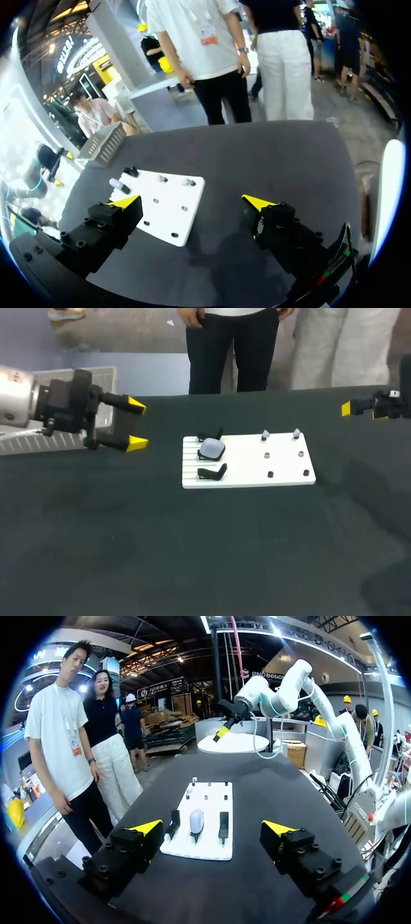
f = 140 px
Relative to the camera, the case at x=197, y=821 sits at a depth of 10.3 inches.
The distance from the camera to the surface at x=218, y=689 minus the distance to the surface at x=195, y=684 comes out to -96.7 inches.
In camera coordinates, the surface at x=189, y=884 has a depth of 6.8 inches.
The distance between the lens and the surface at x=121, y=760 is 31.8 inches.
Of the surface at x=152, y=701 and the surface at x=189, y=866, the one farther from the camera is the surface at x=152, y=701.
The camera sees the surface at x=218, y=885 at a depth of 6.7 inches.
